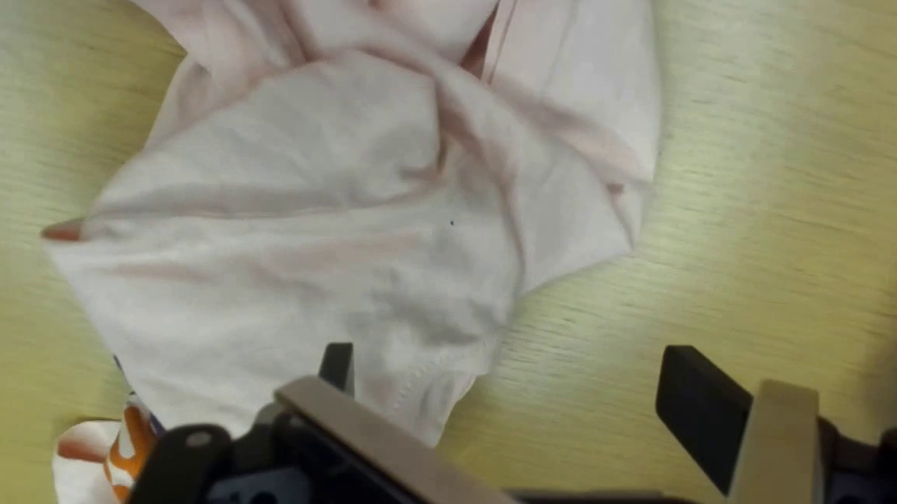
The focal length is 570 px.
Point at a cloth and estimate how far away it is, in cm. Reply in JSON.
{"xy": [305, 273], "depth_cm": 19.8}
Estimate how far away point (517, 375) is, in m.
0.256
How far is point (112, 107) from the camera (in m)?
0.210
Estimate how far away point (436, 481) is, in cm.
8.8
